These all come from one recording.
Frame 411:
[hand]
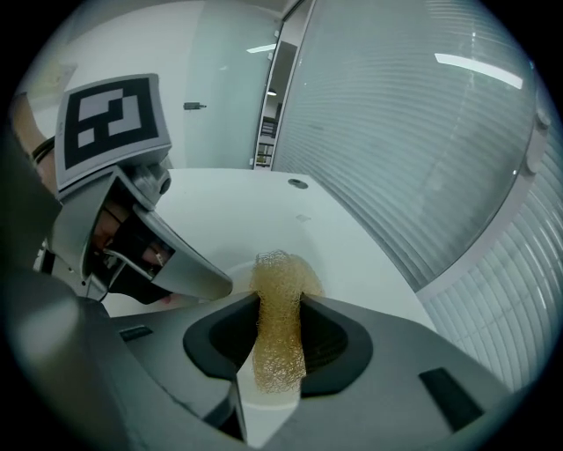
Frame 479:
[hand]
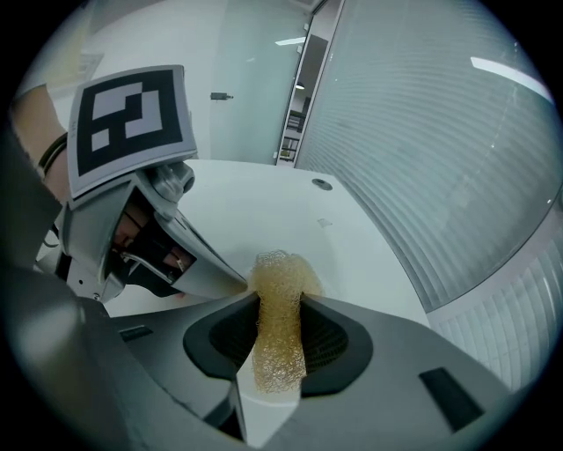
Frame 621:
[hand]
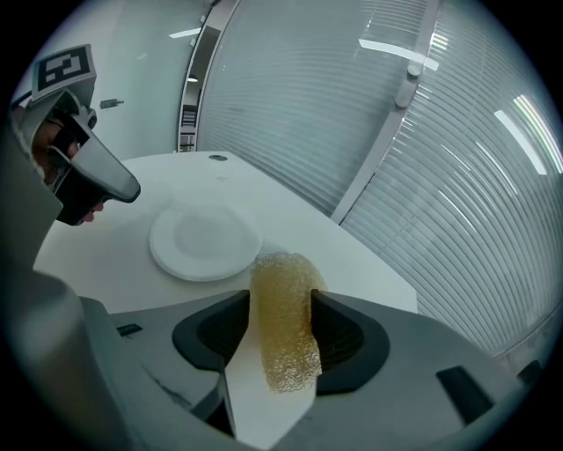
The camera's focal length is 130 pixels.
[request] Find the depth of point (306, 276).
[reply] 103 mm.
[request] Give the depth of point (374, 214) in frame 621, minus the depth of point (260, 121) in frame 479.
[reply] -1070 mm.
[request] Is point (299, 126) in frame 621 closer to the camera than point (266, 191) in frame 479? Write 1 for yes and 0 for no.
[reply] 0
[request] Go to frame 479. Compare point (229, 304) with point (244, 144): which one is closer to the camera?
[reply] Point (229, 304).
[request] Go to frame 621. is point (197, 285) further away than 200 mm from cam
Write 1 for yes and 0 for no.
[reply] 0
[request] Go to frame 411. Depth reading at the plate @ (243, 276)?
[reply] 151 mm.
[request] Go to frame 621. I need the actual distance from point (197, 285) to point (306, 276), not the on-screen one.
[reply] 117 mm.
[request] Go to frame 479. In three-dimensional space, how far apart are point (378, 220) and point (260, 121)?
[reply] 1712 mm.
